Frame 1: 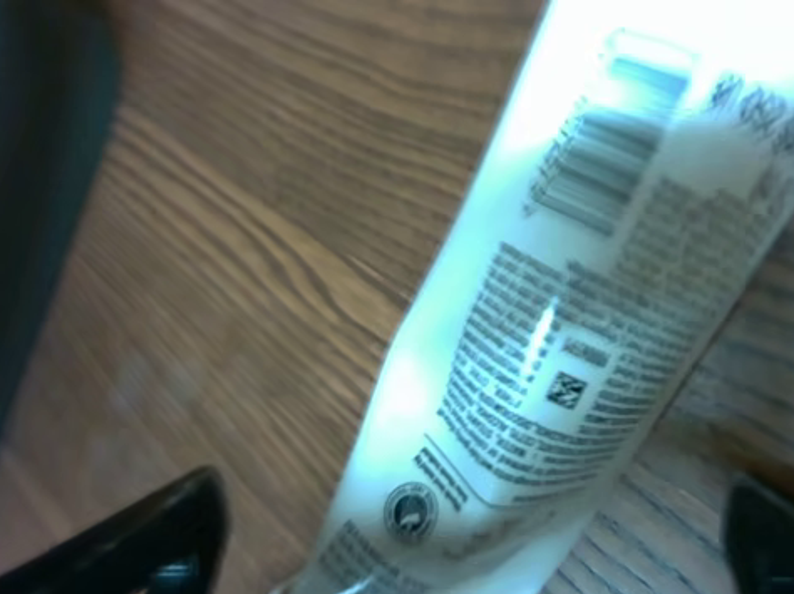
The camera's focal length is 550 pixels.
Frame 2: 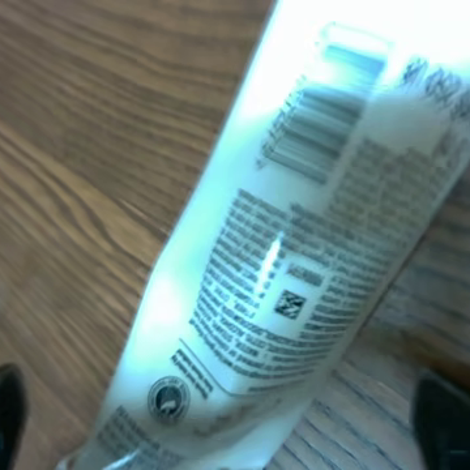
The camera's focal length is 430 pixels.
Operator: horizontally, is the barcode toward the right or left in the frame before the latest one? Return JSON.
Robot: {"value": "right"}
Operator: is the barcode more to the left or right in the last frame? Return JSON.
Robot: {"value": "right"}
